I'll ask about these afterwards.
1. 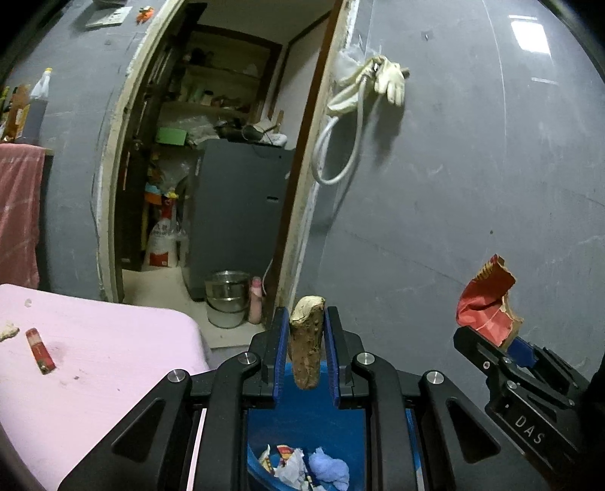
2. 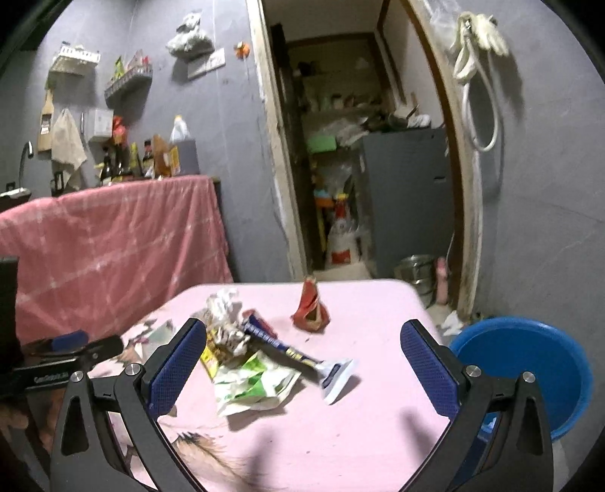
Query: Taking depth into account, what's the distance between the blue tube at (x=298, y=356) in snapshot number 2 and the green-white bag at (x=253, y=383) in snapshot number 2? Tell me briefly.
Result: ~4.6 centimetres
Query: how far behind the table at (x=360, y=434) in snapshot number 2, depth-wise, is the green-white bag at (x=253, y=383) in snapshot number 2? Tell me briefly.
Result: 4.7 centimetres, approximately.
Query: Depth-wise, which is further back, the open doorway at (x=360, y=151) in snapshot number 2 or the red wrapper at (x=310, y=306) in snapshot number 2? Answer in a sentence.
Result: The open doorway is more distant.
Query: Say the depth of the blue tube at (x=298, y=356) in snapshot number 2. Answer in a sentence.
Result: It's roughly 19.0 centimetres from the lens.
